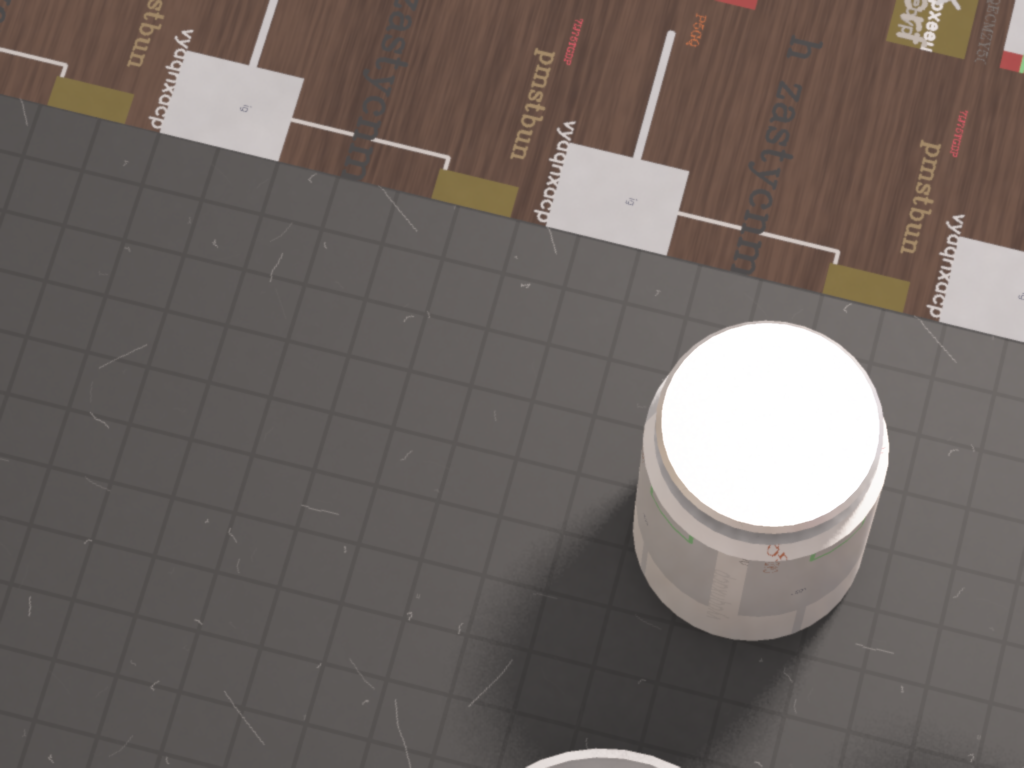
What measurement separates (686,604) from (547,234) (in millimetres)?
160

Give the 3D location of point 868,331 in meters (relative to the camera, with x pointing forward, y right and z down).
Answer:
(1.396, 0.130, -0.019)

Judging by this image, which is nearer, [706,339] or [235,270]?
[706,339]

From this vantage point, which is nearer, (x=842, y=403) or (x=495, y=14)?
(x=842, y=403)

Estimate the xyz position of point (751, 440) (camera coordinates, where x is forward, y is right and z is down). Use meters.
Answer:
(1.261, 0.079, 0.019)

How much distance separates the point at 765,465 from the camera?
49.52 inches

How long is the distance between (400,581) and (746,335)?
0.168m

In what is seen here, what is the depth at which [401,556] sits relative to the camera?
136.1 centimetres

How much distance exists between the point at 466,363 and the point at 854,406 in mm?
180

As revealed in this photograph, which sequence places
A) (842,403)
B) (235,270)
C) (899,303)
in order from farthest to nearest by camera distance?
1. (899,303)
2. (235,270)
3. (842,403)

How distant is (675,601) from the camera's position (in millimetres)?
1337

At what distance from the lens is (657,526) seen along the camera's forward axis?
129.5 centimetres

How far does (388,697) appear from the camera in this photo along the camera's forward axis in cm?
134.1

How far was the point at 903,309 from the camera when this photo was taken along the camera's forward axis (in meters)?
2.254

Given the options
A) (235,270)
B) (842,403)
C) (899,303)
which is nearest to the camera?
(842,403)

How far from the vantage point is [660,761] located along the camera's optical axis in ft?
4.272

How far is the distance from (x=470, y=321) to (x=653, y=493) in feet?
0.477

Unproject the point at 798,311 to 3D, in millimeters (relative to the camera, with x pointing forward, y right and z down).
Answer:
(1398, 105, -27)

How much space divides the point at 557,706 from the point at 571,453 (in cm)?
9.5

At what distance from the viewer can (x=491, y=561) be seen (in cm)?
136.1

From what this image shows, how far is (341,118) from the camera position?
2.296 m

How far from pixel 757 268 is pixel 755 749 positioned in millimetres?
949
